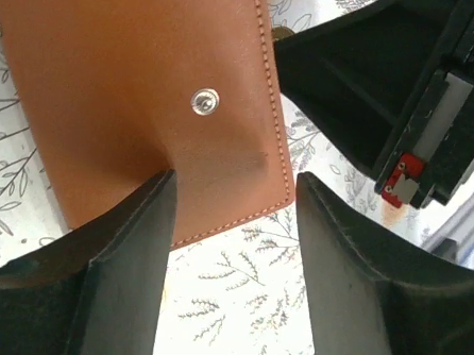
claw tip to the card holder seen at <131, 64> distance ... 5.0 cm
